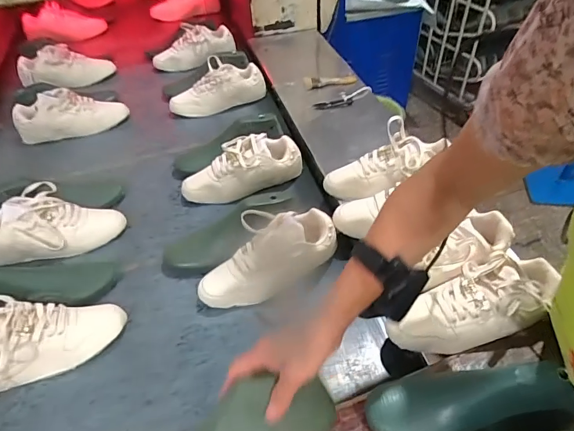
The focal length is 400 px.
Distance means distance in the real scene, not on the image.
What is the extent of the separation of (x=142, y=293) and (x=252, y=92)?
1.975 feet

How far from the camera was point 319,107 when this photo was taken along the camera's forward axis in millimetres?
1008

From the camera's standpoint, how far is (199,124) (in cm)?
104.7

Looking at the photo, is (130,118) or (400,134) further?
(130,118)

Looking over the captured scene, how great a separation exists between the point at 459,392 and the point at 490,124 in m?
0.325

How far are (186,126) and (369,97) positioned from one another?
1.543ft

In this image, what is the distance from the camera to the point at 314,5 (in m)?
1.258

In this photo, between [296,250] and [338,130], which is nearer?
[296,250]

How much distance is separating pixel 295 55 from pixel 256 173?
2.233 feet

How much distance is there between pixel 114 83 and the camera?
114.7cm

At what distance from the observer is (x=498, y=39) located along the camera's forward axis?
1.788 metres

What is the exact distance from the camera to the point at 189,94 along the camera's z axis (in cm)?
103.9

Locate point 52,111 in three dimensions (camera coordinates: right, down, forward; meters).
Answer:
(-0.557, -0.249, 0.983)

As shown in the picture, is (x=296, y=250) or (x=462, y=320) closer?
(x=462, y=320)

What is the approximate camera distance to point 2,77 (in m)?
1.184

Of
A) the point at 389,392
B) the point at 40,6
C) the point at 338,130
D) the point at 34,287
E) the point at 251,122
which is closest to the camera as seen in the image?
the point at 389,392

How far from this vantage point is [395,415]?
0.469m

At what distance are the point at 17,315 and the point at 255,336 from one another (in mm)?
339

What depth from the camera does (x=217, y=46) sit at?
1.232 meters

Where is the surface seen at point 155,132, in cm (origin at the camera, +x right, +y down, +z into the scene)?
(-32.5, -20.7, 101.0)

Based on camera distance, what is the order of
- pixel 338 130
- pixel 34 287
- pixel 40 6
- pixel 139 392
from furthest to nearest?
pixel 40 6 > pixel 338 130 > pixel 34 287 > pixel 139 392

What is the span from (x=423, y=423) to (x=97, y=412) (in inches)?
17.06

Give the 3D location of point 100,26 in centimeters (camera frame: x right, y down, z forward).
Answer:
(-64.9, -66.2, 143.4)
